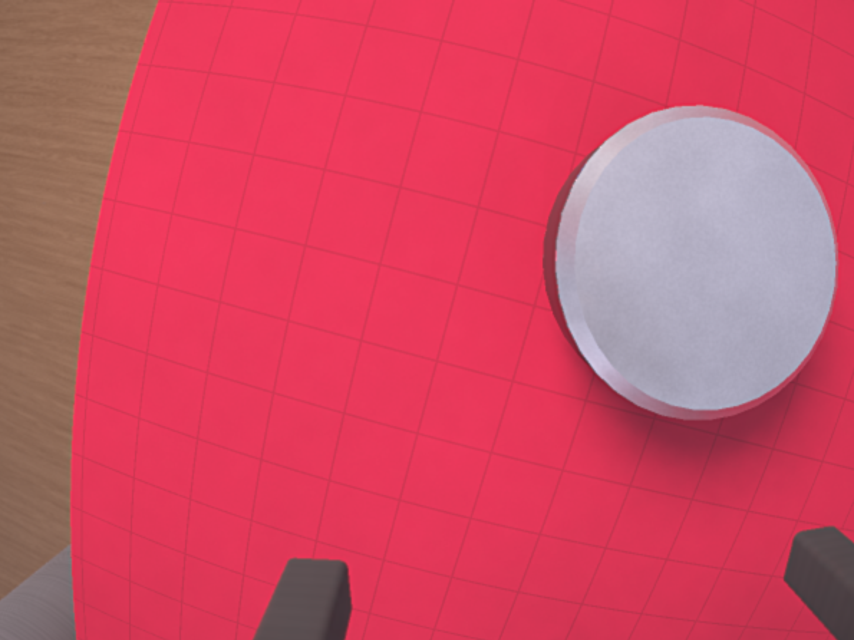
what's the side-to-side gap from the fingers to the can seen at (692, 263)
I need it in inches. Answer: 1.6 inches right
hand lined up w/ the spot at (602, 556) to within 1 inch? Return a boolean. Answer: false
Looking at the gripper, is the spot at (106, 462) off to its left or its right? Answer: left
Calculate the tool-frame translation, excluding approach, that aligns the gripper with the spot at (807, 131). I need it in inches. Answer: 3.9 inches right and 3.7 inches up
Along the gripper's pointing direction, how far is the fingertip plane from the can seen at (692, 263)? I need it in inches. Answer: 2.4 inches
